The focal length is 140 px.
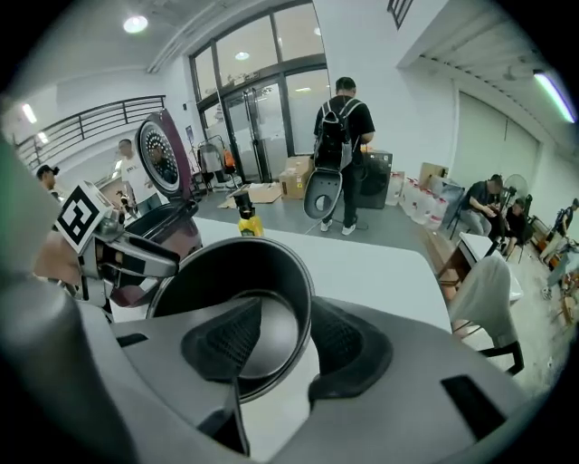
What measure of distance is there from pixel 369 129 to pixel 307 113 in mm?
2107

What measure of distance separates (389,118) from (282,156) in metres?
2.255

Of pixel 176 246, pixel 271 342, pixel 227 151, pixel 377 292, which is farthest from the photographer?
pixel 227 151

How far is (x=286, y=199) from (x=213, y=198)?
2110 millimetres

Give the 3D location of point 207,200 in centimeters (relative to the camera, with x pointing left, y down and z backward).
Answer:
(210.7, -73.3, -325.7)

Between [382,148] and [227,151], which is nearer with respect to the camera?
[382,148]

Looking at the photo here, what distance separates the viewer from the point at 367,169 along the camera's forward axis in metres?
1.632

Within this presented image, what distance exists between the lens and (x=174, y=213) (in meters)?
0.295

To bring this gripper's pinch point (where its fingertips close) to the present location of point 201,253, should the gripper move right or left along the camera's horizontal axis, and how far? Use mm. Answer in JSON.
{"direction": "left", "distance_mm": 152}

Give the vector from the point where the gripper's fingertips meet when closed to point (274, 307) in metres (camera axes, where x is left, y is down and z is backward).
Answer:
(0.021, 0.115, -0.159)

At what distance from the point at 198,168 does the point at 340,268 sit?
403.6cm

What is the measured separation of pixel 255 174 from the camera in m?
3.414

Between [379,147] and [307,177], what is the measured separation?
1425mm

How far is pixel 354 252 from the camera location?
0.365 metres

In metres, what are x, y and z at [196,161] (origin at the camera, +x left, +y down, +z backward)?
(2.364, -1.737, -2.958)

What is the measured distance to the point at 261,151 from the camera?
299.4cm

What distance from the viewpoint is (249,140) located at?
2.903 metres

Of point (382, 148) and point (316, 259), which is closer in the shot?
point (316, 259)

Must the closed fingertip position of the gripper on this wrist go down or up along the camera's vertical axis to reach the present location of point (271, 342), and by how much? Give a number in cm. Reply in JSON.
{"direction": "down", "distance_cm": 15.8}

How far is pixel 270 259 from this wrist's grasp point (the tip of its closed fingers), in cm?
13.9

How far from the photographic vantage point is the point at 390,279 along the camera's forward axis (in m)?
0.275

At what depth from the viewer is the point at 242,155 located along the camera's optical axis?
10.538 ft

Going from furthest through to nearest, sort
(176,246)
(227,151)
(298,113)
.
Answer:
(227,151) > (298,113) > (176,246)

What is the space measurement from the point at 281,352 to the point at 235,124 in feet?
13.060

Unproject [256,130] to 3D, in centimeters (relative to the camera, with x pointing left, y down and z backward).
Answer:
(72.3, -225.8, -272.6)

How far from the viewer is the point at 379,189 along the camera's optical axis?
172.0 cm

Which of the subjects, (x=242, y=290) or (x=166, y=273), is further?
(x=242, y=290)
